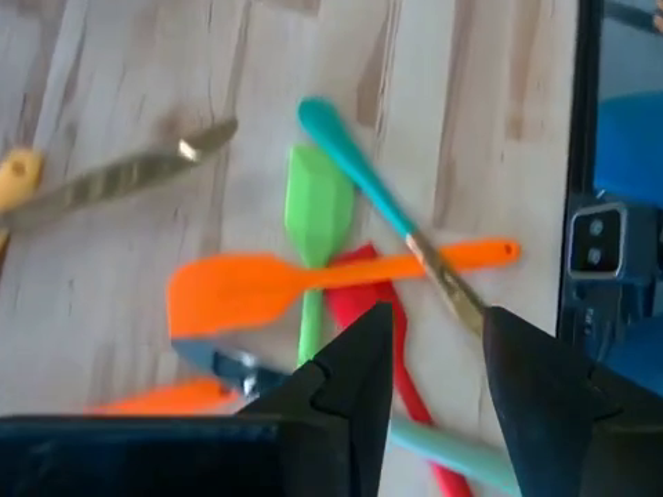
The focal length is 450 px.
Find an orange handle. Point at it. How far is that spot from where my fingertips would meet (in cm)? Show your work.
Where the fingertips would meet: at (437, 330), depth ≈ 11.0 cm
Orange handle: at (196, 398), depth ≈ 23.1 cm
Ahead = object depth - fingertip depth = 23.1 - 11.0 = 12.1 cm
Right of the fingertips ≈ -11.3 cm
Down from the fingertips ≈ 5.7 cm
Total distance = √(ahead² + right² + down²) = √(12.1² + (-11.3)² + 5.7²) = 17.5 cm
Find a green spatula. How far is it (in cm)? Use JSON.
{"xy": [319, 200], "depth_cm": 25.9}
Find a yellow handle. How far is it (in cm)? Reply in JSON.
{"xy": [10, 187], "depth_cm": 21.8}
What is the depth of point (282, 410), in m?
0.060
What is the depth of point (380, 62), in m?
0.284
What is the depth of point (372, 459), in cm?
7.8
